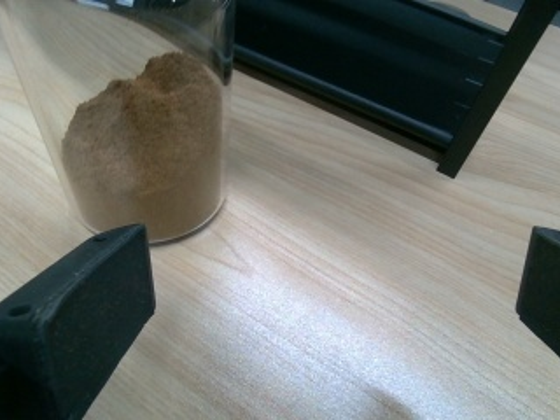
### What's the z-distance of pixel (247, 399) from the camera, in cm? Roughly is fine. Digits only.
8

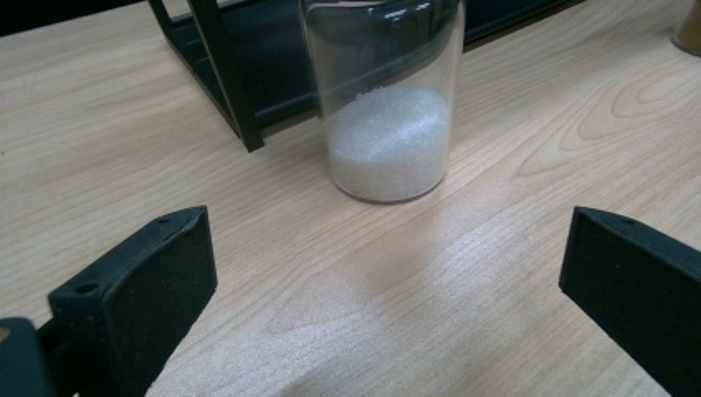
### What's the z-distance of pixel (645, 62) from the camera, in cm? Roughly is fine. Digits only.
20

